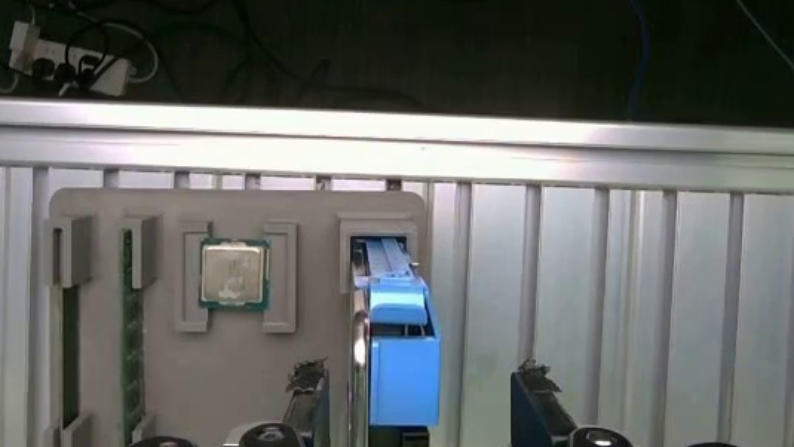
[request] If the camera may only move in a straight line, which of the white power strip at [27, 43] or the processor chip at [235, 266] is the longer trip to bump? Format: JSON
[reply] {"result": "the white power strip"}
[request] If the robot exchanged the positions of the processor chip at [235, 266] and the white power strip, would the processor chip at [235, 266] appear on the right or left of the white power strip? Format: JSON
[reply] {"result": "left"}
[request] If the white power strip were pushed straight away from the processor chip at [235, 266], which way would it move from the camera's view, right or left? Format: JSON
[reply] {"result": "left"}
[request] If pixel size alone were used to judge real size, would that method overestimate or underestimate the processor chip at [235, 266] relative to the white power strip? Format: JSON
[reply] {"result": "overestimate"}
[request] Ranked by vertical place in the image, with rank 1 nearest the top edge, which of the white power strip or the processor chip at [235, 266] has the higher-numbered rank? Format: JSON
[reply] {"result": "the processor chip"}
